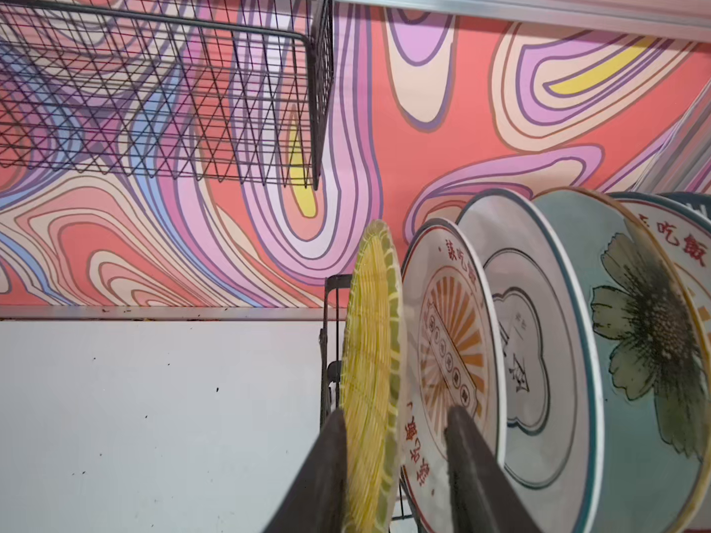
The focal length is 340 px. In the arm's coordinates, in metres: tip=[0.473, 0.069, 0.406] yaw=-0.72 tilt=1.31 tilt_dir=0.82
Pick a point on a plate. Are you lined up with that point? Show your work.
Plate: pixel (553, 386)
Where the gripper would land, going straight down: below the picture
Gap right in the picture ≈ 0.085 m
Gap up in the picture ≈ 0.046 m
Picture right, in the arm's axes = (cos(yaw), sin(yaw)) = (cos(-0.72), sin(-0.72)) = (0.752, -0.659)
Picture up, in the arm's axes = (-sin(yaw), cos(yaw)) = (0.659, 0.752)
Move = gap right · picture right + gap up · picture up = 0.085 · (0.752, -0.659) + 0.046 · (0.659, 0.752) = (0.094, -0.021) m
New position = tip + move = (0.473, 0.069) + (0.094, -0.021) = (0.567, 0.048) m
Length of the move = √(0.094² + (-0.021)²) = 0.096 m
Lined up (within 0.02 m)? 0.096 ≥ 0.02, so no
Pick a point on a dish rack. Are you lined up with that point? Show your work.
Dish rack: pixel (126, 54)
Where the gripper would land, going straight down: below the picture
Gap right in the picture ≈ -0.273 m
Gap up in the picture ≈ 0.319 m
Picture right, in the arm's axes = (cos(yaw), sin(yaw)) = (cos(-0.72), sin(-0.72)) = (0.752, -0.659)
Picture up, in the arm's axes = (-sin(yaw), cos(yaw)) = (0.659, 0.752)
Move = gap right · picture right + gap up · picture up = -0.273 · (0.752, -0.659) + 0.319 · (0.659, 0.752) = (0.005, 0.420) m
New position = tip + move = (0.473, 0.069) + (0.005, 0.420) = (0.478, 0.489) m
Length of the move = √(0.005² + 0.420²) = 0.420 m
Lined up (within 0.02 m)? 0.420 ≥ 0.02, so no
